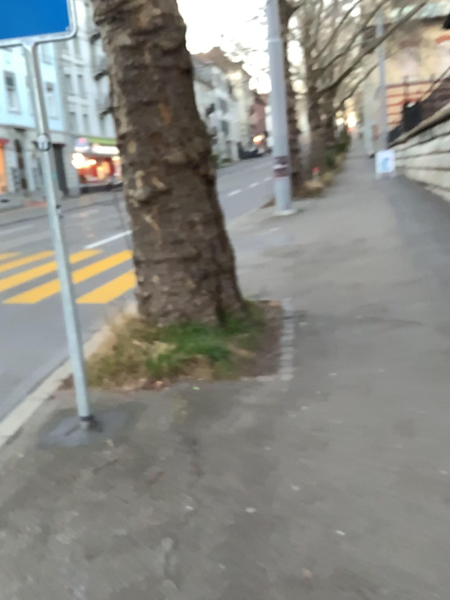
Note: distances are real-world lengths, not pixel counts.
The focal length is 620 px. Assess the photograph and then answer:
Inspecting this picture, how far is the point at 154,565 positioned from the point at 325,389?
1.86 m

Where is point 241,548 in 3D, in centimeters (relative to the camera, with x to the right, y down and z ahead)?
(6, 99, 247)

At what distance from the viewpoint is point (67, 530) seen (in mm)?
2755

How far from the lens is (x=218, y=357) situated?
4591 mm

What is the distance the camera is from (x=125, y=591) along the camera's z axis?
7.57 ft

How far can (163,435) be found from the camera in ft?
11.8

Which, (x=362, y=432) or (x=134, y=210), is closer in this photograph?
(x=362, y=432)

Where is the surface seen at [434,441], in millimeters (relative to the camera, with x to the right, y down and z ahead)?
(1046, 706, 3107)

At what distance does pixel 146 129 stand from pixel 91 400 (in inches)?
82.6

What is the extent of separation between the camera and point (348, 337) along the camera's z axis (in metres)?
4.87

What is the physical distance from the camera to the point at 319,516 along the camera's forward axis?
2.61 meters

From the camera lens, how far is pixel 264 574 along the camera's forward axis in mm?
2301

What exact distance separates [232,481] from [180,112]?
119 inches

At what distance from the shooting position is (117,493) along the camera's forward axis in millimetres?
3016

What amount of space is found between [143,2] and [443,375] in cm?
341

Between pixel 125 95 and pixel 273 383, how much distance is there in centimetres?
244

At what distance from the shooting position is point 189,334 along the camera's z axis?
4.59 m

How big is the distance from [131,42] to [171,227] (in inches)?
55.3

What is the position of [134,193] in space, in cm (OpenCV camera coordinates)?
(-71, -84, 490)
